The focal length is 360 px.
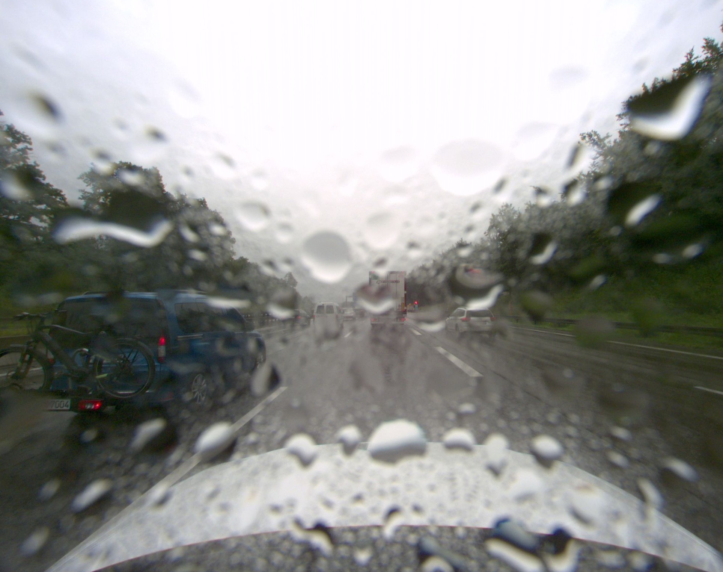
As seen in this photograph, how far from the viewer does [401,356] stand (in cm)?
2463

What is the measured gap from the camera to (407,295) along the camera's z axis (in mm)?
24885

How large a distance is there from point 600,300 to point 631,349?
1603 cm

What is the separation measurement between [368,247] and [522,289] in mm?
39887

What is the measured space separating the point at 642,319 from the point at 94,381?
72.5 feet

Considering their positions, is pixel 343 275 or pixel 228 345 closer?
pixel 228 345

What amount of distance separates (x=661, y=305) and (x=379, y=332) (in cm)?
1632

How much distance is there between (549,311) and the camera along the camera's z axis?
30.9m

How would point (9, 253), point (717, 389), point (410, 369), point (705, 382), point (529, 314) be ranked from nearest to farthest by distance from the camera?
1. point (717, 389)
2. point (705, 382)
3. point (410, 369)
4. point (529, 314)
5. point (9, 253)

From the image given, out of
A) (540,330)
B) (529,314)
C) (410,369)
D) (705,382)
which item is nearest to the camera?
(705,382)

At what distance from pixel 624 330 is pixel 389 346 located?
534 inches

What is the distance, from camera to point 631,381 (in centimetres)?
679

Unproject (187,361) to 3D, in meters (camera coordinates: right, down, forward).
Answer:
(-2.41, 1.05, 5.22)

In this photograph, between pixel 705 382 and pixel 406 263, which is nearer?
pixel 705 382

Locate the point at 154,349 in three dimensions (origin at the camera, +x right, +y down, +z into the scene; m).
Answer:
(-2.43, 0.75, 4.43)

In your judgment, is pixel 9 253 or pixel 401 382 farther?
pixel 9 253

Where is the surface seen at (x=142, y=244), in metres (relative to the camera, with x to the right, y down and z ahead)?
(-40.33, -7.36, 70.55)

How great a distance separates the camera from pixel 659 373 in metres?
7.56

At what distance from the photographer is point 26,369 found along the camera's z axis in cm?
424

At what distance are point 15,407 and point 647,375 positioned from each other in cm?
1024

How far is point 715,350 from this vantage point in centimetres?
1137

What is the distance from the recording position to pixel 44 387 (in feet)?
13.1

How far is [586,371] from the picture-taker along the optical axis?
785 cm
